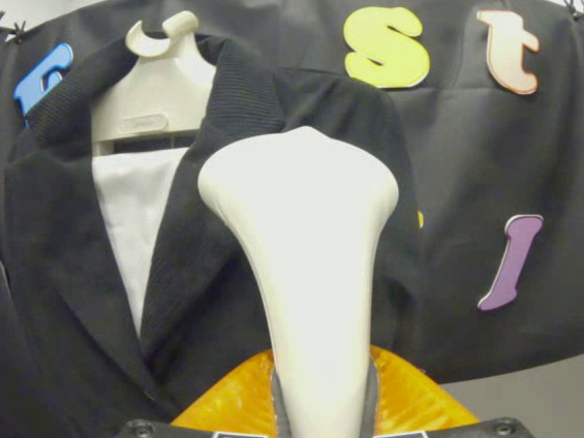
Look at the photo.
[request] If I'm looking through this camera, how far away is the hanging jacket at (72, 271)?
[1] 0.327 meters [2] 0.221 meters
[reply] [2] 0.221 meters
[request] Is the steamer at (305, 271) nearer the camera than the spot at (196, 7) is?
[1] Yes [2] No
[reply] [1] Yes
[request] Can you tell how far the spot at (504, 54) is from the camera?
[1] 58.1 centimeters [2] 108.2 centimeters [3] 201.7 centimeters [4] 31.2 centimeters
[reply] [1] 58.1 centimeters
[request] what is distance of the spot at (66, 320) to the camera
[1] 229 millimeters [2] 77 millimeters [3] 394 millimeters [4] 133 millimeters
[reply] [1] 229 millimeters
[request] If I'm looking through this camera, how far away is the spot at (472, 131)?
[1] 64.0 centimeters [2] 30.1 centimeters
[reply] [1] 64.0 centimeters
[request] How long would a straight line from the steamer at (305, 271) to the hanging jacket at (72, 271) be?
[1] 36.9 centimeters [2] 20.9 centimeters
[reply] [2] 20.9 centimeters
